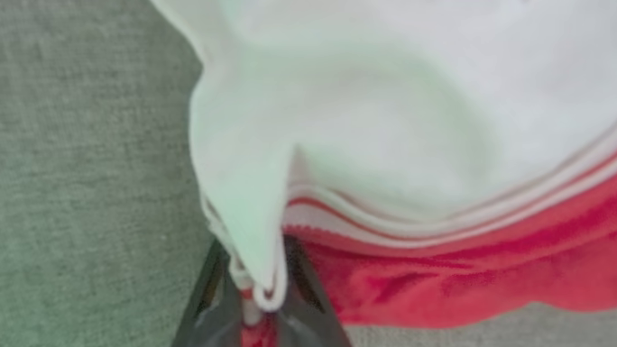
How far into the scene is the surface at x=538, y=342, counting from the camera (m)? 0.119
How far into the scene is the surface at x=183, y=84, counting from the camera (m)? 0.087
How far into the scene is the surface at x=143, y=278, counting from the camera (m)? 0.092
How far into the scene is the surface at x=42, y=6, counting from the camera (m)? 0.078
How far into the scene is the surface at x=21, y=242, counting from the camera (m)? 0.086
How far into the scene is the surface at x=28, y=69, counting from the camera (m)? 0.080
